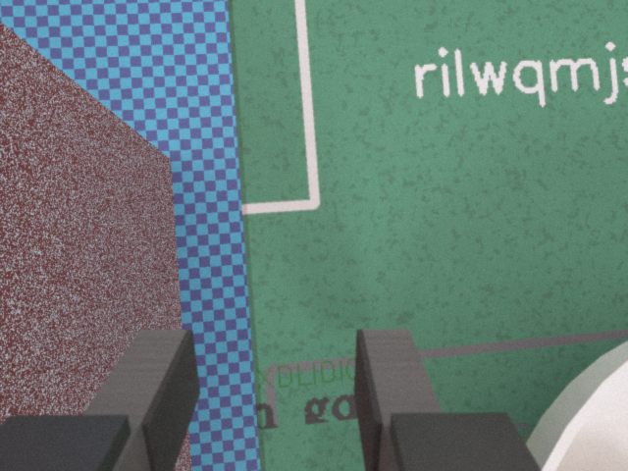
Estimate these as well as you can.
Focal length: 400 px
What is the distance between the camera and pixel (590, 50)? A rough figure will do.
15 centimetres
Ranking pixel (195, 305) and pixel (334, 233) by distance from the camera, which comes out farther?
pixel (195, 305)
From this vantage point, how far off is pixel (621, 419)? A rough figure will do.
15 centimetres
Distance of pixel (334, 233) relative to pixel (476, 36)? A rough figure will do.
9 centimetres
